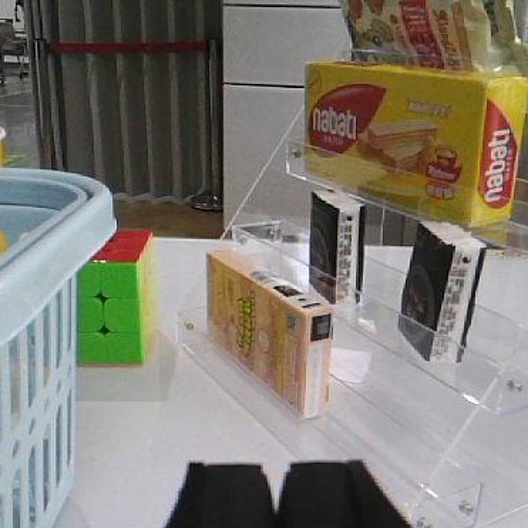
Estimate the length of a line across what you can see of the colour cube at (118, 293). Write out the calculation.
True size ≈ 11.7 cm
Endpoints: (118, 231), (118, 365)
Size in pixels = 365 − 231 = 134 px
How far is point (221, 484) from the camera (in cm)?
10.4
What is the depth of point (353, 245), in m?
0.499
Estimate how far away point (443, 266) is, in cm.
41.2
